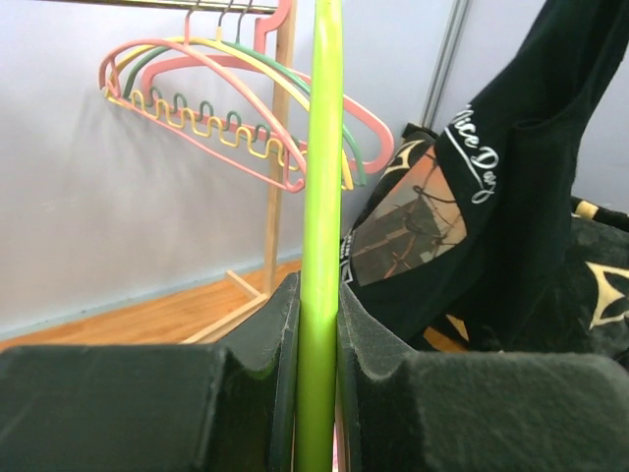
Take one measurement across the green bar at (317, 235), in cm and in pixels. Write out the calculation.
Physical size ~ 1.0 cm
Edge pixels: (305, 235), (339, 236)
Size in pixels = sqrt((339 - 305)**2 + (236 - 235)**2) = 34 px
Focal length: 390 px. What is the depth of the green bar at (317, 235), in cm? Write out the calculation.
Distance = focal length * physical size / size in pixels = 390 * 1.0 / 34 = 11.5 cm
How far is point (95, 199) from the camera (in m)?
0.663
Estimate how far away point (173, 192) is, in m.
0.740
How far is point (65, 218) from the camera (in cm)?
65.1
